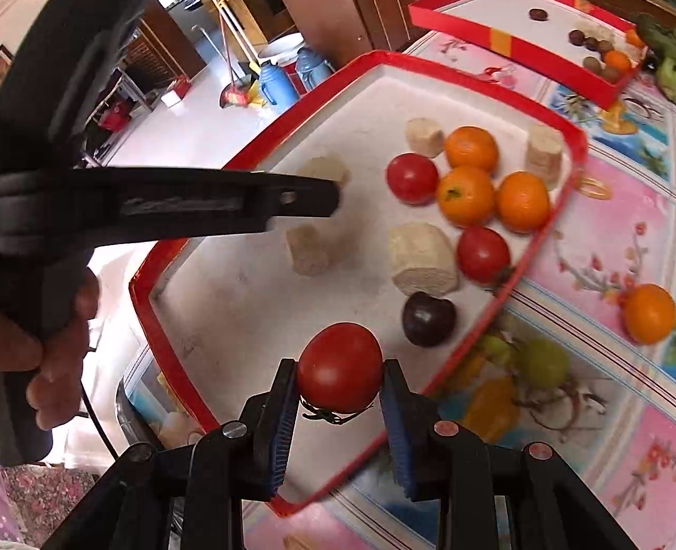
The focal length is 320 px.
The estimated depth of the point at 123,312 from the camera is 1458 mm.
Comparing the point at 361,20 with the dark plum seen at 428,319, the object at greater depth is the point at 361,20.
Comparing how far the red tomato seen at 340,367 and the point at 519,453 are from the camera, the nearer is the point at 519,453.
